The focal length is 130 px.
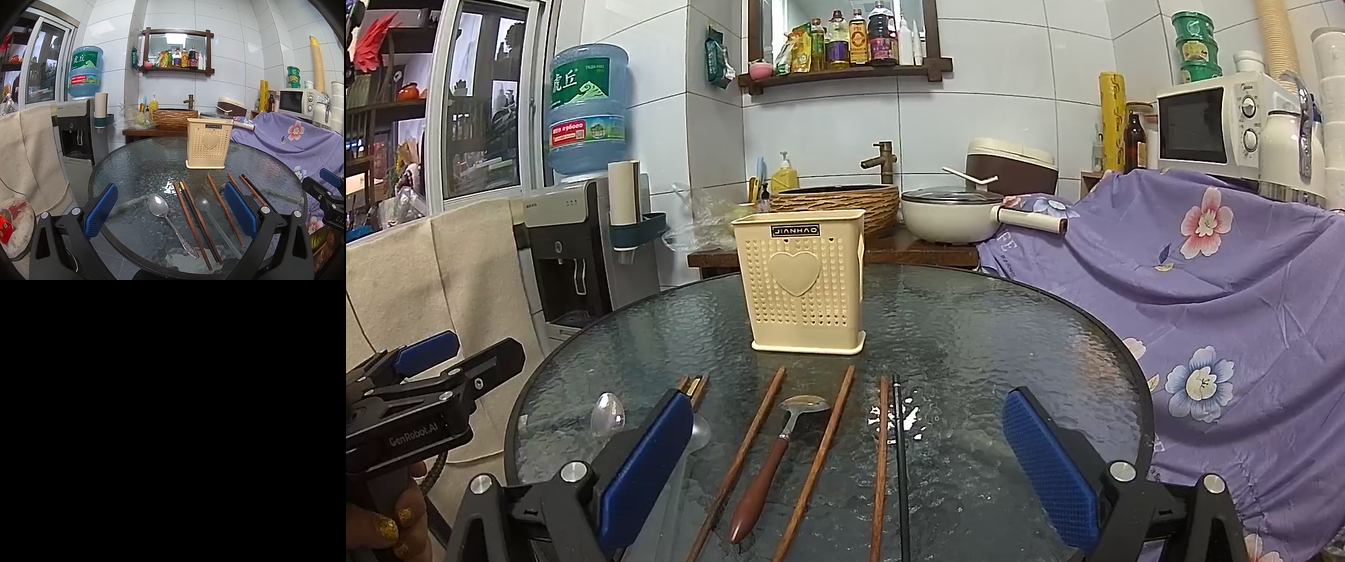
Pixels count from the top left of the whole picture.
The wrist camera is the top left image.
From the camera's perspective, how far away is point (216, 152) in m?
0.41

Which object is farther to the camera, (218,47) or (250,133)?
(218,47)

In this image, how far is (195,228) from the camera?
0.20 meters

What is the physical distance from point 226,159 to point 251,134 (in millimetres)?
545

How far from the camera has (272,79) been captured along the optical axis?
103.8 cm

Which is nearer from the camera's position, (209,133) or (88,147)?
(209,133)

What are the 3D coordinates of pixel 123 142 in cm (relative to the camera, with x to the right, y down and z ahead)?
(-40.4, -1.8, 104.4)

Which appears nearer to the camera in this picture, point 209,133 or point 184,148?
point 209,133

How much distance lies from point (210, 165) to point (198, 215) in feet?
0.73

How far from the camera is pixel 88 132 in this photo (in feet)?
2.43

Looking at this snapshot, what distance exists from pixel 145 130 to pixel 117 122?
221 mm

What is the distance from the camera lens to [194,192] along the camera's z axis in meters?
0.31

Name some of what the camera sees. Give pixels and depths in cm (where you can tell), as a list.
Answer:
- glass table [133,163]
- cream holder [208,144]: 39.7 cm

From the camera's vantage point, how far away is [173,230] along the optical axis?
0.658ft

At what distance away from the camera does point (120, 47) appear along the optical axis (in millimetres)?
792

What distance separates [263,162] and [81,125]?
3.437 ft

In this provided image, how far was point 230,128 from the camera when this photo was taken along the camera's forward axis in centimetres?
37.9

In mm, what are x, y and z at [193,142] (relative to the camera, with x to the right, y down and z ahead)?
(65, -9, 397)
